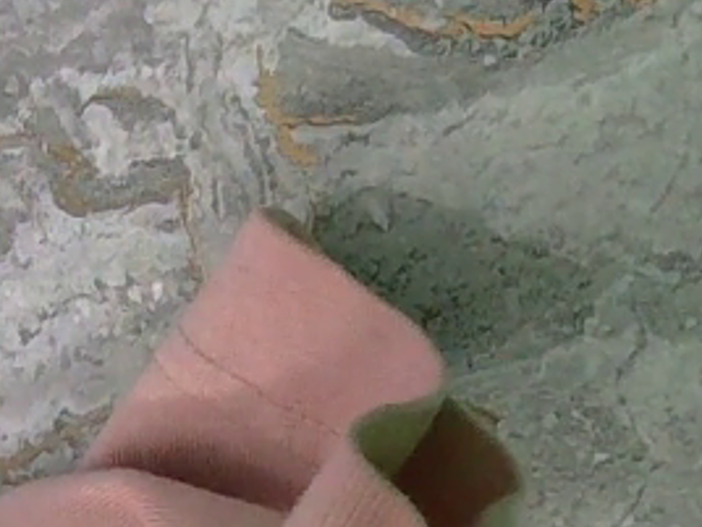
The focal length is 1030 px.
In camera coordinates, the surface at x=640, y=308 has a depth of five inches.
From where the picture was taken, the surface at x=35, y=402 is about seven inches away.
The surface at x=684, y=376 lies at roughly five inches from the camera.
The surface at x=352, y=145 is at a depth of five inches.
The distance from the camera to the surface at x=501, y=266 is five inches.
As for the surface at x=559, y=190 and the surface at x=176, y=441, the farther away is the surface at x=176, y=441.
